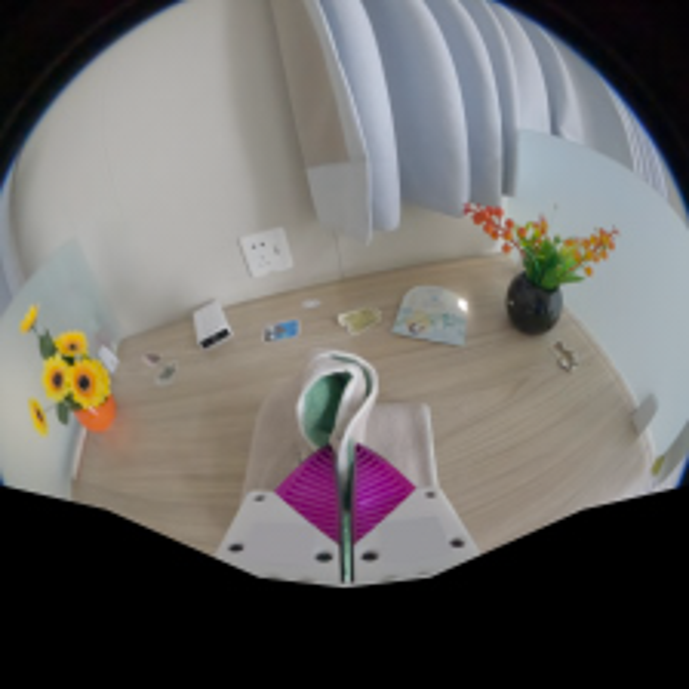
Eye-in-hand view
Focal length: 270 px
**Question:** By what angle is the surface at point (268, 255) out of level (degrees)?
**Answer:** 90

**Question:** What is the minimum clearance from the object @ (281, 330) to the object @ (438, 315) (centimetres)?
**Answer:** 15.8

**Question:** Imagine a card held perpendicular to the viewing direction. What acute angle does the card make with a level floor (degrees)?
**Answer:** 46

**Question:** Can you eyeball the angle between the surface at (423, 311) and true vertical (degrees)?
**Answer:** 89

